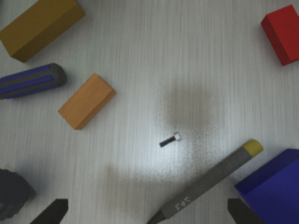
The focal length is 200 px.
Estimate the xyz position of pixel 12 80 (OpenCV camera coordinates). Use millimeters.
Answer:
(-139, -32, 199)

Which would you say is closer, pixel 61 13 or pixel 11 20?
pixel 61 13

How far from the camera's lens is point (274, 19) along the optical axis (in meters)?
0.174

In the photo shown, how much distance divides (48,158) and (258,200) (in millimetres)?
195

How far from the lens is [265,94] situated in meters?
0.180

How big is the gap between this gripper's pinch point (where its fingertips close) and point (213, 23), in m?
0.178

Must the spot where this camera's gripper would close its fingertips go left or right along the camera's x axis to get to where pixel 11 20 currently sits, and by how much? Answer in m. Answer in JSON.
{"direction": "left", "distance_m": 0.167}

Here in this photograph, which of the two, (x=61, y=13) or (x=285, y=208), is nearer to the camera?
(x=285, y=208)

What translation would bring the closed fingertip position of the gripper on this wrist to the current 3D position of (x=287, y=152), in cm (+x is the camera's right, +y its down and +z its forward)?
(11.5, -1.6, 5.6)

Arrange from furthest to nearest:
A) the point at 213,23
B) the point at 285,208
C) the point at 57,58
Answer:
the point at 57,58 > the point at 213,23 > the point at 285,208

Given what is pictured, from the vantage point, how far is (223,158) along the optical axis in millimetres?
177

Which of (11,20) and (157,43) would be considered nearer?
(157,43)

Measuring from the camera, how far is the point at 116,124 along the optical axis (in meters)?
0.198

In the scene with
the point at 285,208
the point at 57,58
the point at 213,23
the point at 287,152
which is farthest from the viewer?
the point at 57,58

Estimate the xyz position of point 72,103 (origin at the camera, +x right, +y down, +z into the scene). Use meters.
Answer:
(-0.076, -0.009, 0.193)

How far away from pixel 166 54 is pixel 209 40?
4.4 centimetres

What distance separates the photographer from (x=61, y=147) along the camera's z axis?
204mm

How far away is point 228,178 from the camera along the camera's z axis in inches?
6.87

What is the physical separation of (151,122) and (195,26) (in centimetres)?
10.8

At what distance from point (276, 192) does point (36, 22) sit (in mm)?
269

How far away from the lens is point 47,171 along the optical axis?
203 millimetres

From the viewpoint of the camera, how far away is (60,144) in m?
0.205

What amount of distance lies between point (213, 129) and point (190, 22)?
0.364 feet

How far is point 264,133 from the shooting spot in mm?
175

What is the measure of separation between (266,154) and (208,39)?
12.1 centimetres

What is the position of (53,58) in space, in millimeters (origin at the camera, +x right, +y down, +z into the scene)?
(-108, -61, 222)
